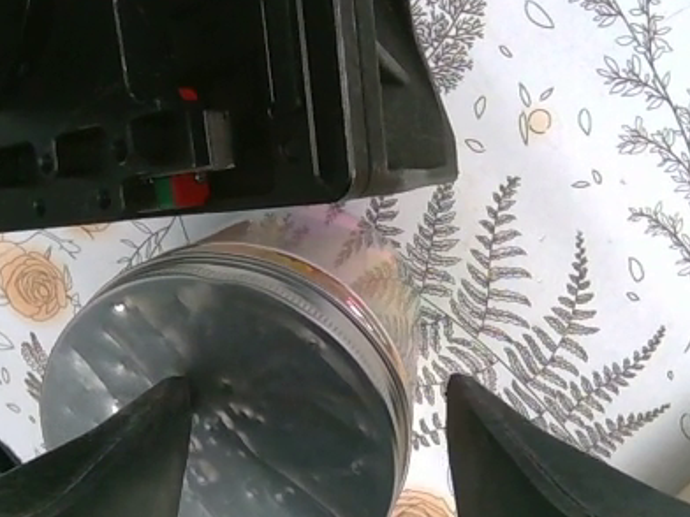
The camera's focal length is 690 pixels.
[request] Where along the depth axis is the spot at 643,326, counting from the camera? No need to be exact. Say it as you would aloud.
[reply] twenty-three centimetres
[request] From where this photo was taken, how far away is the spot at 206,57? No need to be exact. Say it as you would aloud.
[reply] eleven centimetres
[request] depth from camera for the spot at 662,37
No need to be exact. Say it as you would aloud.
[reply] twenty-two centimetres
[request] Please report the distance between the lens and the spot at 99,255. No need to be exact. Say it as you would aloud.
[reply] twenty-six centimetres
